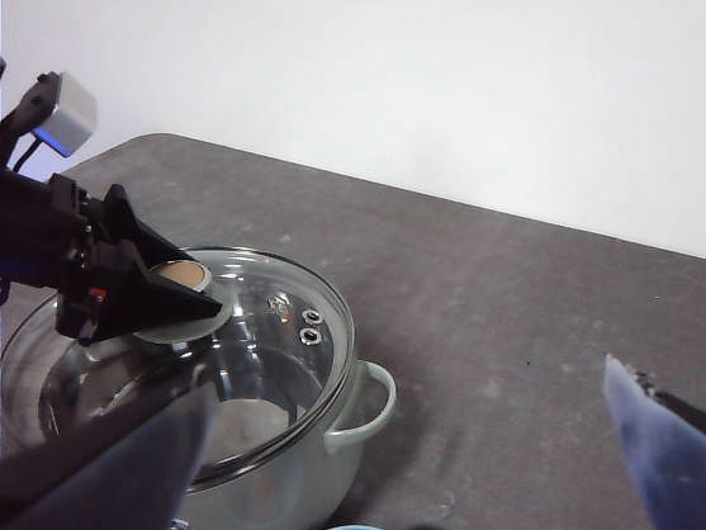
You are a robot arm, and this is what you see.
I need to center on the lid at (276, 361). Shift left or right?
Left.

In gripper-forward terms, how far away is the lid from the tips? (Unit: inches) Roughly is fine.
13in.

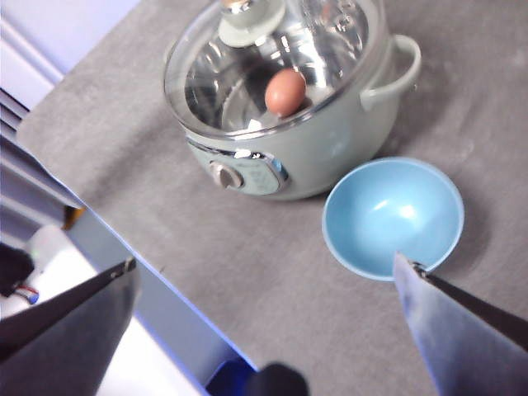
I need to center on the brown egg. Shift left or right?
Right.

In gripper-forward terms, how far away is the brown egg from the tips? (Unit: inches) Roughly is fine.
13in.

